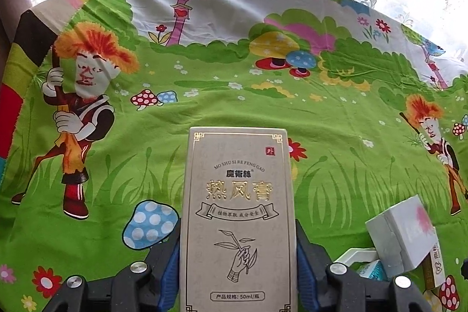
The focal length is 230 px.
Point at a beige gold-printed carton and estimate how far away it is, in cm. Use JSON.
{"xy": [239, 223], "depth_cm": 10.0}
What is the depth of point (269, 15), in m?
0.366
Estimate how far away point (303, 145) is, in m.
0.272
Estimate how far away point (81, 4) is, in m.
0.205
